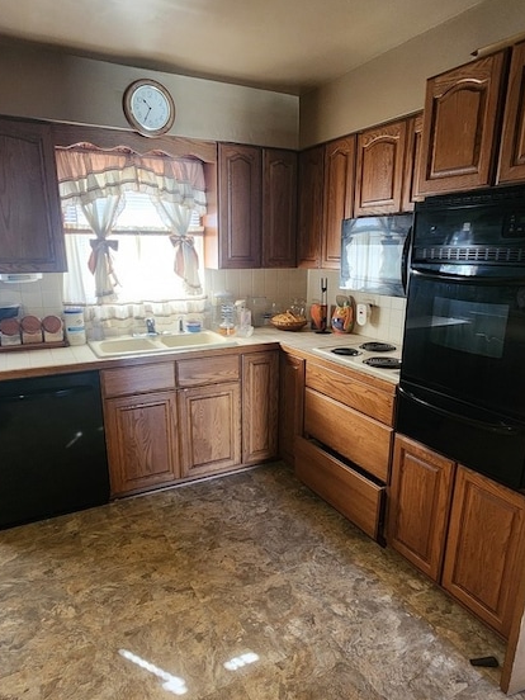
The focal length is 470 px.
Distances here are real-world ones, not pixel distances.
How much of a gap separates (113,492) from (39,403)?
71cm

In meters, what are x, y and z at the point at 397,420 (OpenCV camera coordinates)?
(0.64, 0.34, 2.21)

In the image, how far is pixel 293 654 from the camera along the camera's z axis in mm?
1735

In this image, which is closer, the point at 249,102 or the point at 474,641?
the point at 474,641

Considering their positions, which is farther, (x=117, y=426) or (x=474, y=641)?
(x=117, y=426)

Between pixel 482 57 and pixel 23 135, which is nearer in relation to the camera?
pixel 482 57

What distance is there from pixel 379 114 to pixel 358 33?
0.42 m

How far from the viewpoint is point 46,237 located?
2752 mm

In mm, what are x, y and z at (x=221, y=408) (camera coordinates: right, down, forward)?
(-269, 395, 3039)

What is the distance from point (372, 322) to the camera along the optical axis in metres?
3.15

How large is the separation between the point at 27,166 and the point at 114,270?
77cm

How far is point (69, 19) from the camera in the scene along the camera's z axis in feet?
7.48

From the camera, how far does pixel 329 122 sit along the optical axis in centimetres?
312

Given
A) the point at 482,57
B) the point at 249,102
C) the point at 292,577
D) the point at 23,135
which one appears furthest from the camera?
the point at 249,102

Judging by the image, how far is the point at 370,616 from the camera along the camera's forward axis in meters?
1.93

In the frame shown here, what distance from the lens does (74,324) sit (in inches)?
116

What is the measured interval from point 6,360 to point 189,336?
46.9 inches

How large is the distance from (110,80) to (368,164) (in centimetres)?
157

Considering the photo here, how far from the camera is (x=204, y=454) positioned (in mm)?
3045

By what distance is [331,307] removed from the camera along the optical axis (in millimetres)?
3498

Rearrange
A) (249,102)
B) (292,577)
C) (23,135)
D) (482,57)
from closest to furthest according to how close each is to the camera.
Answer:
(482,57), (292,577), (23,135), (249,102)

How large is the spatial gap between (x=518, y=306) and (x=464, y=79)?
88 centimetres

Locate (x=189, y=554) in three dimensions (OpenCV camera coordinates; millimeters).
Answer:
(-371, 1048, 2328)
